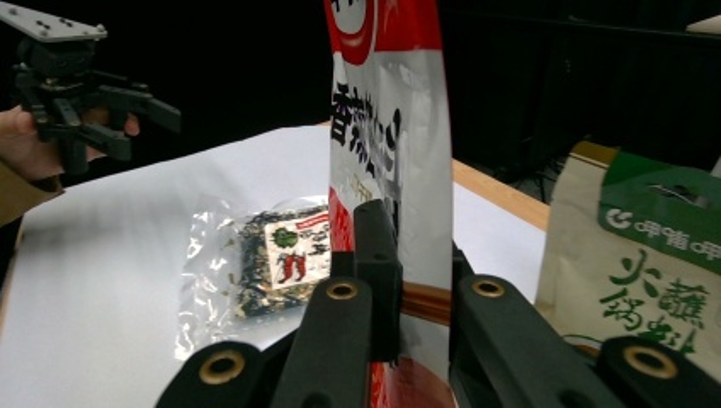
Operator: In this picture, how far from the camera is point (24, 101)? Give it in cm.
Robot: 33.5
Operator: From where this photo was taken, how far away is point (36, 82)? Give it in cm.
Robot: 34.3
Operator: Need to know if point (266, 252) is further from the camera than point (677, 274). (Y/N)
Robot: Y
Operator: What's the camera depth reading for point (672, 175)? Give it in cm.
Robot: 17.2
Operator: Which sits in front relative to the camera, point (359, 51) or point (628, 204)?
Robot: point (359, 51)
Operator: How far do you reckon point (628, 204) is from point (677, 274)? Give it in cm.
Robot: 4.0
